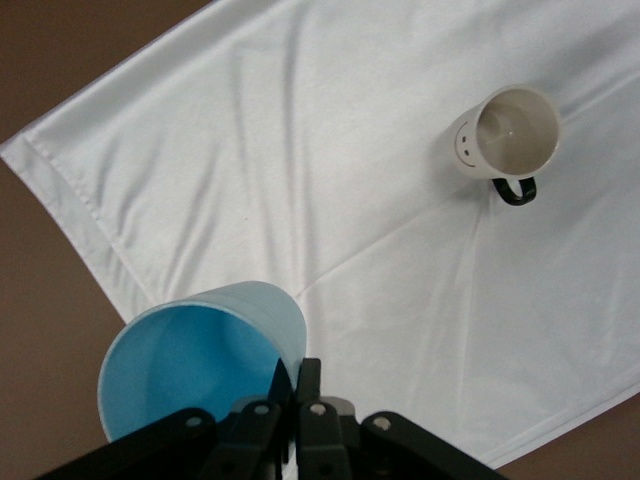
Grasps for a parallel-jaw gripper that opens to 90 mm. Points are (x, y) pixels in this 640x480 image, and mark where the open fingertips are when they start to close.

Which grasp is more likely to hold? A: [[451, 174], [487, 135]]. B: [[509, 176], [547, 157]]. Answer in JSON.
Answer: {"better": "A", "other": "finger_hits_object"}

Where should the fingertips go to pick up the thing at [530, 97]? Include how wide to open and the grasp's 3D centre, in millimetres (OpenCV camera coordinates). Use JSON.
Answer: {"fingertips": [[494, 190], [495, 157]], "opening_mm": 35, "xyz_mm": [185, -76, 416]}

